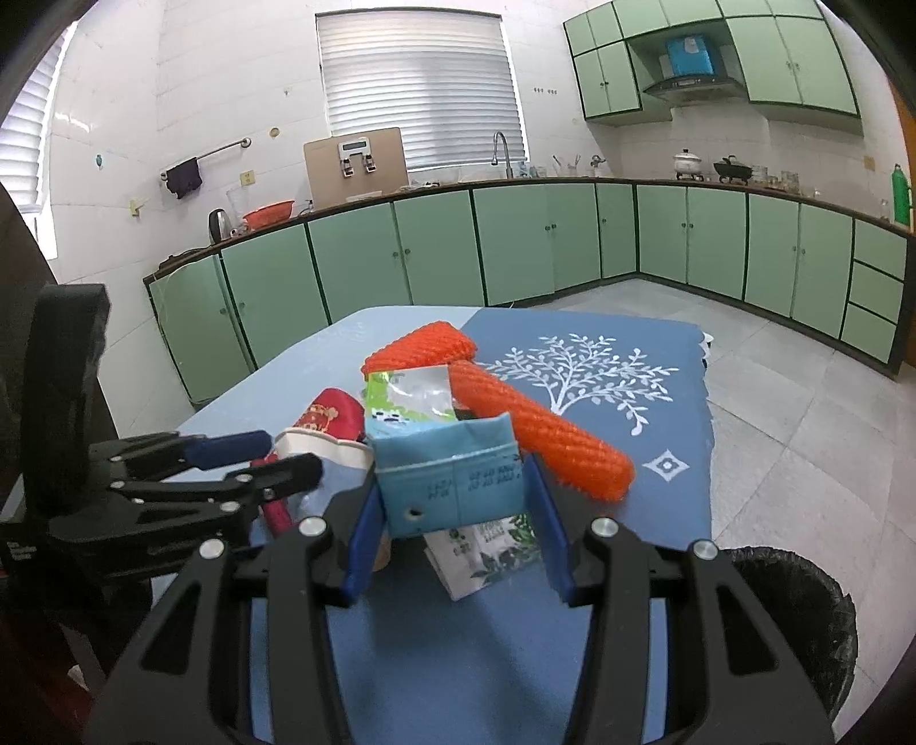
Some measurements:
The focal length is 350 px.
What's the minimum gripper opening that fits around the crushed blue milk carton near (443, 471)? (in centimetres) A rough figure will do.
5 centimetres

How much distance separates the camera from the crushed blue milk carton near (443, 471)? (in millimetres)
106 millimetres

